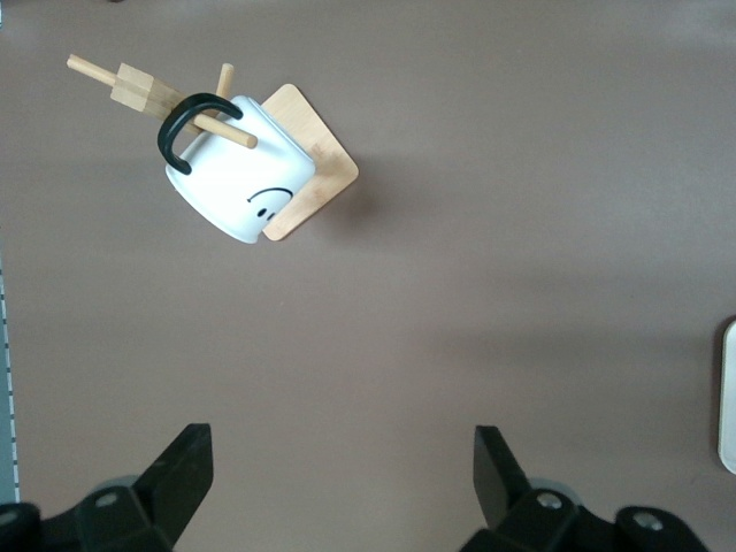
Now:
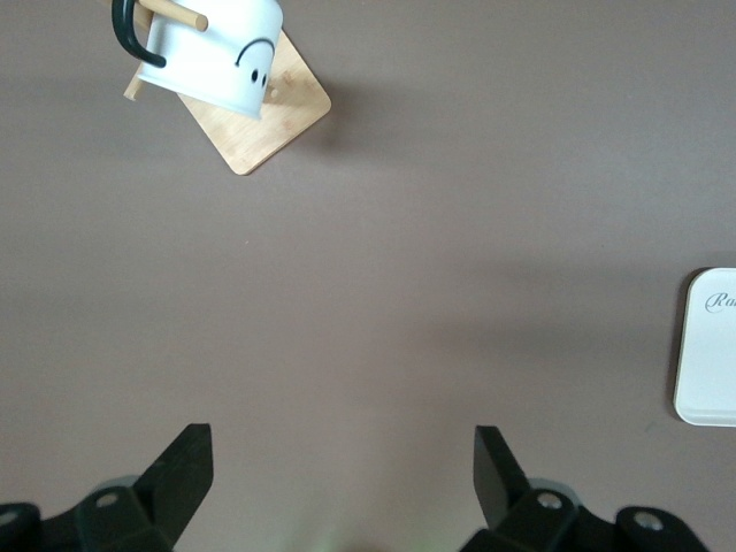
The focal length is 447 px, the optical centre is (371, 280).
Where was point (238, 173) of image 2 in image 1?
[273, 239]
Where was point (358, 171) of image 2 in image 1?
[386, 233]
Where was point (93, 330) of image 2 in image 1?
[138, 391]
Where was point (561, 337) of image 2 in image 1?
[595, 388]
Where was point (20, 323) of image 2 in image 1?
[70, 385]
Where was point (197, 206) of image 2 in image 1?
[234, 271]
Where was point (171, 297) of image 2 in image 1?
[211, 357]
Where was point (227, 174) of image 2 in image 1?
[262, 240]
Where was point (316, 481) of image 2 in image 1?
[354, 537]
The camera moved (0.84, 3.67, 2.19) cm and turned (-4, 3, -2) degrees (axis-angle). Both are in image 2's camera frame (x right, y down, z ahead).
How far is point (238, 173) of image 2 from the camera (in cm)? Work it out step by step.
Match in image 1: (273, 239)
Lens distortion: small
With the camera's turn undone = (273, 239) rotated by (4, -3, 2) degrees = (249, 203)
Disparity in y = 203 - 173 = 30 px
Pixels from centre = 203 - 280 = -77 px
Depth = (focal length * move down - pixels from centre * move ahead) / disparity = (447 * 3.67 - (-77) * 2.19) / 30 = (1640.49 - (-168.63)) / 30 = 1809.12 / 30 = 60.3 cm
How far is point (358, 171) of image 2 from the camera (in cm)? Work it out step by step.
Match in image 1: (386, 233)
Lens distortion: small
With the camera's turn undone = (386, 233) rotated by (4, -3, 2) degrees = (365, 201)
Disparity in y = 201 - 171 = 30 px
Pixels from centre = 201 - 280 = -79 px
Depth = (focal length * move down - pixels from centre * move ahead) / disparity = (447 * 3.67 - (-79) * 2.19) / 30 = (1640.49 - (-173.01)) / 30 = 1813.5 / 30 = 60.5 cm
